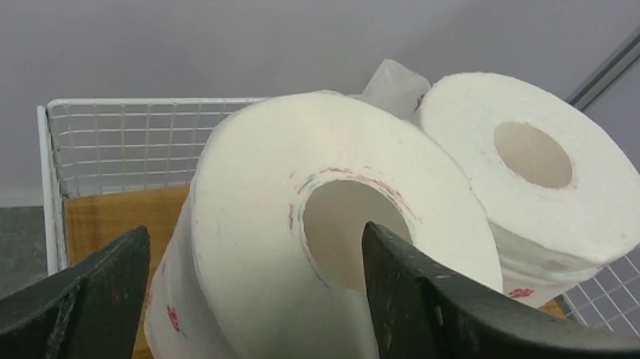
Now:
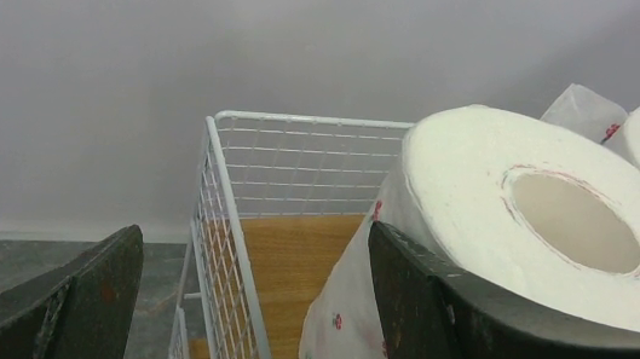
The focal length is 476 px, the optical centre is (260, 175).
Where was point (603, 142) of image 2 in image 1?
[414, 112]
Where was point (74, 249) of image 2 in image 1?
[1, 215]
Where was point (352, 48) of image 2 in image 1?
[256, 3]
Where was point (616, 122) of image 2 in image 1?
[423, 93]
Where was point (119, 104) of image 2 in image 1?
[23, 70]
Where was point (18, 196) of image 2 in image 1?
out of view
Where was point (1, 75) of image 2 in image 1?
out of view
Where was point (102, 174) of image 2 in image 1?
[19, 140]
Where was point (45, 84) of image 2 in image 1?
out of view
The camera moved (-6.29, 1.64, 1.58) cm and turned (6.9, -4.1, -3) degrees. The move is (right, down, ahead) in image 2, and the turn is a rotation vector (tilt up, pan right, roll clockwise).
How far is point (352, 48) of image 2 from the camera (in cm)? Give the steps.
Same point in image 1: (256, 3)
Lens distortion: small
Corrected for the turn = (256, 3) rotated by (-6.9, 4.1, 3) degrees = (297, 66)
Parallax in x = 297 - 352 = -55 px
Pixels from centre = 297 - 260 = 37 px
Depth = (focal length * move right - pixels from centre * move ahead) / parallax = (476 * (-6.29) - 37 * 1.58) / (-55) = (-2994.04 - 58.46) / (-55) = -3052.5 / (-55) = 55.5 cm
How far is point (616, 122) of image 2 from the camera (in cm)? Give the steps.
Same point in image 1: (423, 93)
Lens distortion: small
Corrected for the turn = (423, 93) rotated by (-6.9, 4.1, 3) degrees = (462, 159)
Parallax in x = 462 - 616 = -154 px
Pixels from centre = 462 - 260 = 202 px
Depth = (focal length * move right - pixels from centre * move ahead) / parallax = (476 * (-6.29) - 202 * 1.58) / (-154) = (-2994.04 - 319.16) / (-154) = -3313.2 / (-154) = 21.5 cm
